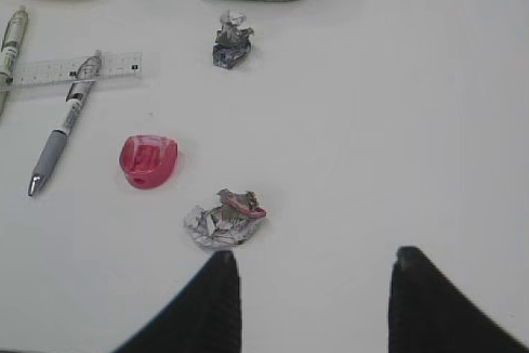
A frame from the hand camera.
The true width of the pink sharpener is 38 mm.
